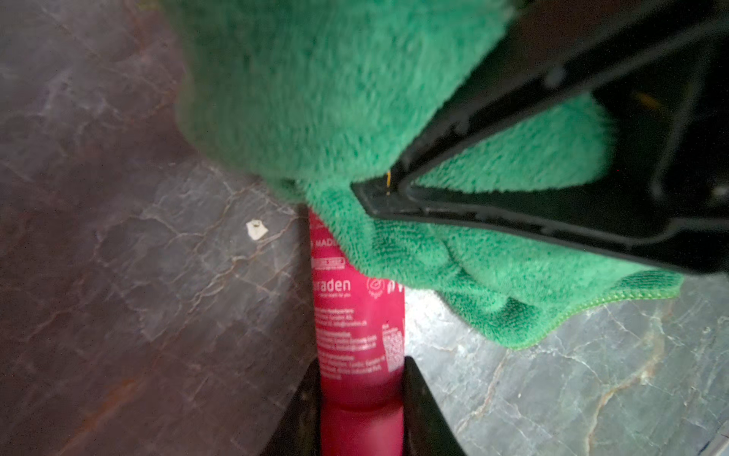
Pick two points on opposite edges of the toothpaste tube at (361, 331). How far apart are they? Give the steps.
Actual span ~ 2.9 cm
Edges: (315, 334), (404, 330)
Apparent span = sqrt((404 - 315)**2 + (334 - 330)**2) = 89 px
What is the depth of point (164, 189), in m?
0.092
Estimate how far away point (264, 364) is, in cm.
9.7
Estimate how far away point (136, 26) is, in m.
0.091
